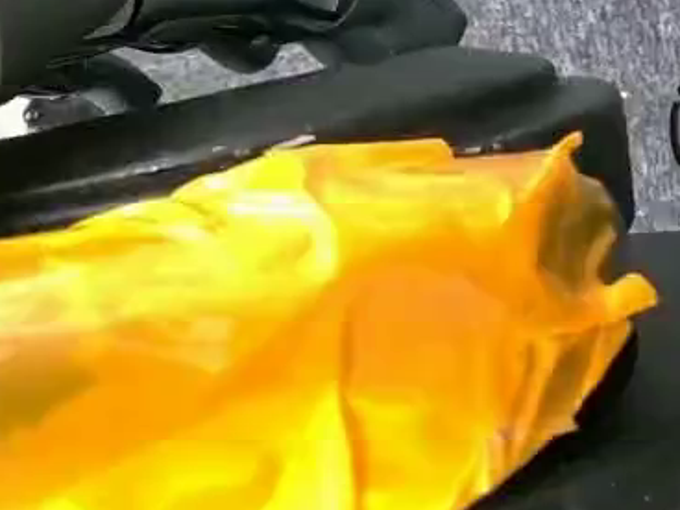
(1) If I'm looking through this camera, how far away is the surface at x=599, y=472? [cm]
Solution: about 10.2 cm
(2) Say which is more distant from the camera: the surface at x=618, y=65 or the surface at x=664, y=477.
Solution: the surface at x=618, y=65
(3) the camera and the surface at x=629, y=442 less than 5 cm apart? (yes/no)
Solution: no
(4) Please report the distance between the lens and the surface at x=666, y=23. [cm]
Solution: about 44.0 cm
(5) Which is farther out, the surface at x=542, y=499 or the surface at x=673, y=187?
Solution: the surface at x=673, y=187
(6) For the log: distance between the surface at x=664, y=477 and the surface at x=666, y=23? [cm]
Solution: about 39.2 cm
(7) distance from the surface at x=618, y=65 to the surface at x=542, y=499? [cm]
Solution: about 40.9 cm
